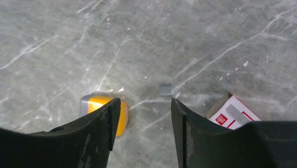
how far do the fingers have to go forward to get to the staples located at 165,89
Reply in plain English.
It's 28mm.

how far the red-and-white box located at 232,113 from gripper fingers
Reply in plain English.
Something like 93mm.

